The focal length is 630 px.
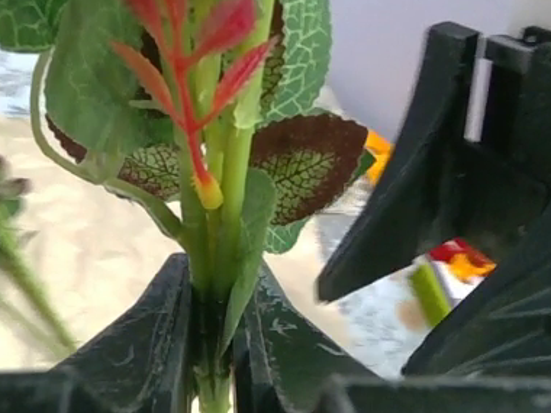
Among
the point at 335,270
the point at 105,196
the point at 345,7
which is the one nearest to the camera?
the point at 335,270

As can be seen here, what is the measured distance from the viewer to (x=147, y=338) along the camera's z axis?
0.294ft

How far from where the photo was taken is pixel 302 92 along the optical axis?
124 mm

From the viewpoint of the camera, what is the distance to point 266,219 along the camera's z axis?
0.358 ft

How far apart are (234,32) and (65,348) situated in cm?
48.5

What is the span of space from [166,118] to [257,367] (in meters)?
0.042

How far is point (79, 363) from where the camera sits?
3.15 inches

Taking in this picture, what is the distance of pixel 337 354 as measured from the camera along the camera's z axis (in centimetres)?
8.7

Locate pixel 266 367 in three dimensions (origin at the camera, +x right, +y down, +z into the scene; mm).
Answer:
(-1, 20, 80)

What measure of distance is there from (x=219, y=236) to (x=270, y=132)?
2.3cm

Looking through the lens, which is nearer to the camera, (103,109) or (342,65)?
(103,109)

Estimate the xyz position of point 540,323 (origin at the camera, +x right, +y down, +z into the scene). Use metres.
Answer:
(0.092, 0.041, 0.226)

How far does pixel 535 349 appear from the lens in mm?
230

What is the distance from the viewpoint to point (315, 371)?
8.0cm

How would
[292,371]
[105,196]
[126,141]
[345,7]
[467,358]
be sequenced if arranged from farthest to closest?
[345,7] > [105,196] > [467,358] > [126,141] > [292,371]

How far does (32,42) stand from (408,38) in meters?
0.784

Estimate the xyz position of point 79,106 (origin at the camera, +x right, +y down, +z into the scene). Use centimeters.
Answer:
(-3.1, -1.6, 9.6)

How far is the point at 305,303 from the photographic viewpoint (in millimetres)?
651

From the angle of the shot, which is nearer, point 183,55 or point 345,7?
point 183,55

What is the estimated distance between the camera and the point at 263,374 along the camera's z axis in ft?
0.253

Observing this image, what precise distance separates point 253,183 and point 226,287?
0.020 meters

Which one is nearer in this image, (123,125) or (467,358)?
(123,125)
